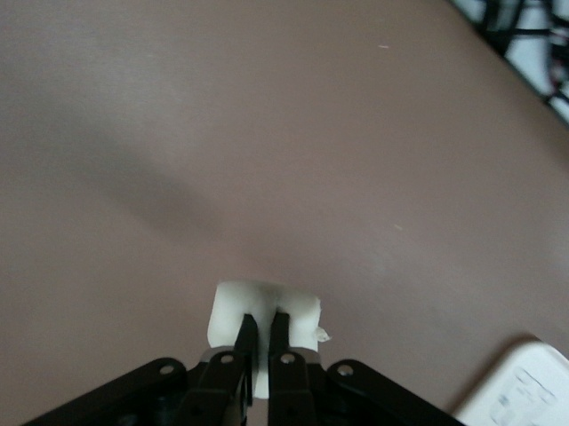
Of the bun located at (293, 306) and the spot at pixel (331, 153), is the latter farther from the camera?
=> yes
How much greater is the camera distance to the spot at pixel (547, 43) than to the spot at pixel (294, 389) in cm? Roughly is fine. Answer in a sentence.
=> I'd say 21 centimeters.
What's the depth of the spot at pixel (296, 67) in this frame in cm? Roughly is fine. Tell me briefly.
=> Maybe 29 centimeters.
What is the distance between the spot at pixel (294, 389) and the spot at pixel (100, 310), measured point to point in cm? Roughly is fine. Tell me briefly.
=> ~26 centimeters
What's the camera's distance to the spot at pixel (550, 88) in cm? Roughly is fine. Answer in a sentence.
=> The depth is 31 centimeters.
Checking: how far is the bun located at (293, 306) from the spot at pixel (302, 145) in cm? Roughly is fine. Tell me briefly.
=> Straight line: 17 centimeters.
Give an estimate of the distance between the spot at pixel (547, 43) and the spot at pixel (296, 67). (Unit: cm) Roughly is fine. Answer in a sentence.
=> That's roughly 23 centimeters.
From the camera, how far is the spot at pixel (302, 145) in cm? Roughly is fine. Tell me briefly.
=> Looks like 30 centimeters.
